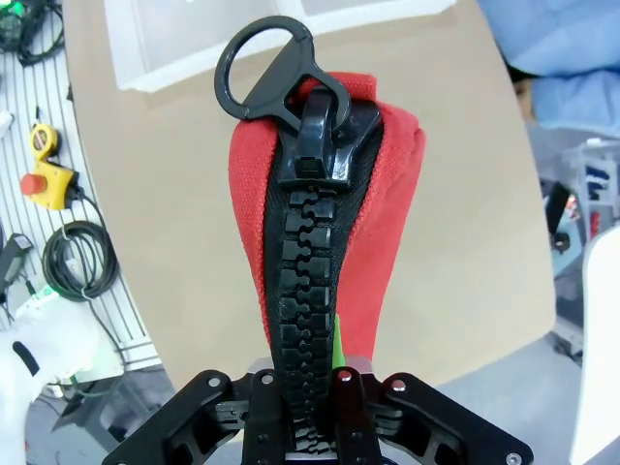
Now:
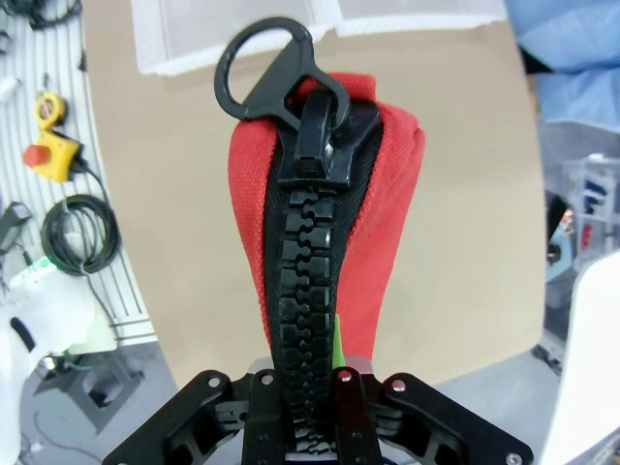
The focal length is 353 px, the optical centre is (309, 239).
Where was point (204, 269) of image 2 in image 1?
[199, 280]
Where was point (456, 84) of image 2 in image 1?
[432, 70]
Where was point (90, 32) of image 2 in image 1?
[74, 60]
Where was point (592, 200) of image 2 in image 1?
[595, 185]
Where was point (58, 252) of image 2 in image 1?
[59, 279]
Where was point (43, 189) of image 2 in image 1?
[42, 219]
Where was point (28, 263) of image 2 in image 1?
[31, 293]
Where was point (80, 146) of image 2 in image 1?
[75, 174]
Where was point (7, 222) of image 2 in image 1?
[9, 253]
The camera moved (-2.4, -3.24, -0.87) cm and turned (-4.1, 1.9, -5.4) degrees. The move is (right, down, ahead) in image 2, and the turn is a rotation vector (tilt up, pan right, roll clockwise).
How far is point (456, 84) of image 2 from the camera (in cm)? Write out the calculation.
In image 1: (432, 70)
Lens distortion: too large to triangulate
Depth by eye ≈ 40.2 cm
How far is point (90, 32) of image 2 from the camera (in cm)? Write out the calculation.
In image 1: (74, 60)
Lens distortion: too large to triangulate
Depth by eye ≈ 35.9 cm
